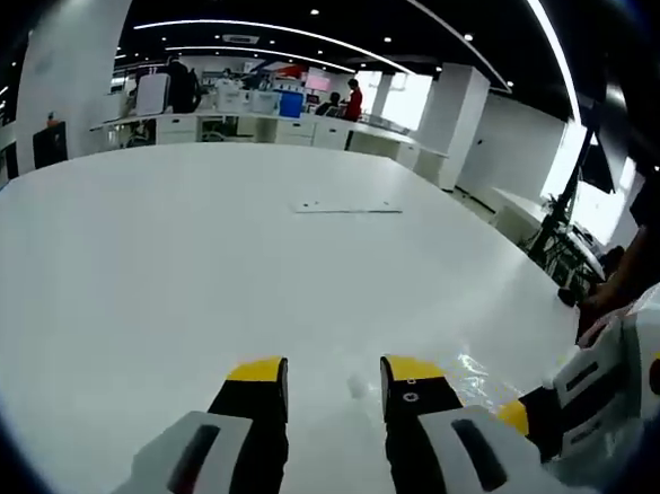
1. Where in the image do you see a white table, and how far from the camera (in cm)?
(190, 257), 30 centimetres
